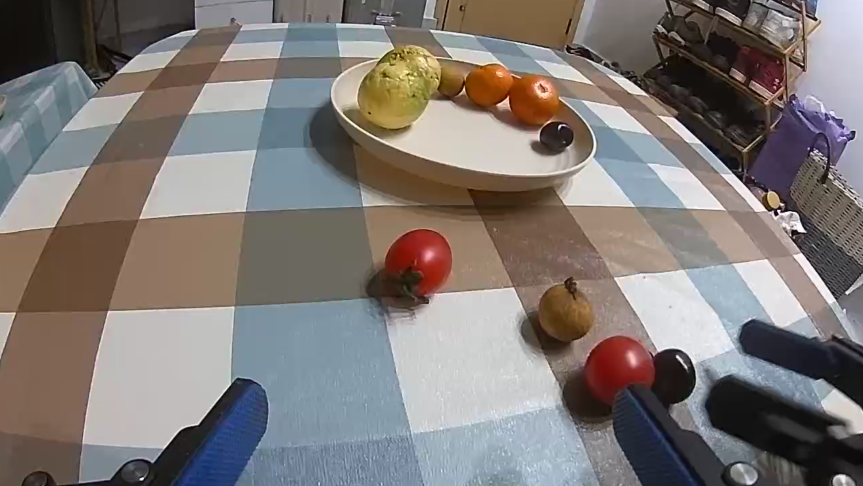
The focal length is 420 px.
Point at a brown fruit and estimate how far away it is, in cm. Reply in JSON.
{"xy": [566, 313], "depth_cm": 17.2}
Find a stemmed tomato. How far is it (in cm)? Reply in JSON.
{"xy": [417, 262], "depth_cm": 17.3}
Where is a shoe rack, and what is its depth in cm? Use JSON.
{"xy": [735, 42], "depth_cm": 121.2}
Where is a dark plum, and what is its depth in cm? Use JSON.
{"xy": [674, 373], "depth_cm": 15.8}
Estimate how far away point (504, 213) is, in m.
0.248
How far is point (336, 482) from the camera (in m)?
0.124
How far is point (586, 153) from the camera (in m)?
0.282
